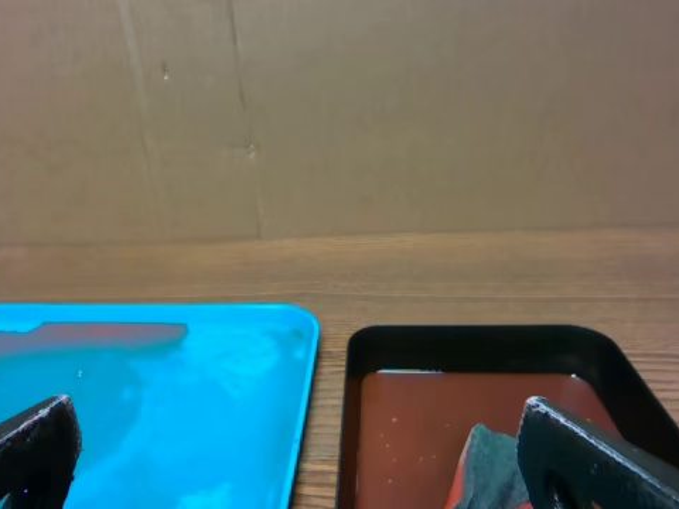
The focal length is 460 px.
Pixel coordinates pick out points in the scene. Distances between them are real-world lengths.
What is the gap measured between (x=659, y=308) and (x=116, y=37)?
2.198ft

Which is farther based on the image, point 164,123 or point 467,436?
point 164,123

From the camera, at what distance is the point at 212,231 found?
0.656 m

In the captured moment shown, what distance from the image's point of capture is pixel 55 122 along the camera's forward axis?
60.5 cm

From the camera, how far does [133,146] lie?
612 mm

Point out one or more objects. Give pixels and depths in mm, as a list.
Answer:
- narrow dark red tray (413, 423): 327 mm
- dark sponge (485, 467): 266 mm

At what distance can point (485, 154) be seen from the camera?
58.8cm

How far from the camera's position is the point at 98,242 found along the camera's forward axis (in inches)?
26.68

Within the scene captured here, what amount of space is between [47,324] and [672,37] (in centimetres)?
74.1

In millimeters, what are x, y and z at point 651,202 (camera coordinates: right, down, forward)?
(382, -64, 600)

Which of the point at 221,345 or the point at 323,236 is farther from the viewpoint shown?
the point at 323,236

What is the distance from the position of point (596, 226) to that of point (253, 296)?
0.444 m

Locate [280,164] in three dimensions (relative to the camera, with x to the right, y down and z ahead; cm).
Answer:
(-8.0, -12.0, 60.9)

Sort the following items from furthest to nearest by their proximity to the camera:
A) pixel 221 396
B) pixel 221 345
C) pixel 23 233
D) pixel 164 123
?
pixel 23 233 > pixel 164 123 > pixel 221 345 > pixel 221 396

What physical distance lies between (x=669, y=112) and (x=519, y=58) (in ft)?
0.594

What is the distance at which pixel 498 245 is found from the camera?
0.587 metres

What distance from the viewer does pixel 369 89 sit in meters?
0.564

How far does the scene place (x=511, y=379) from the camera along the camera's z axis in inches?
14.32
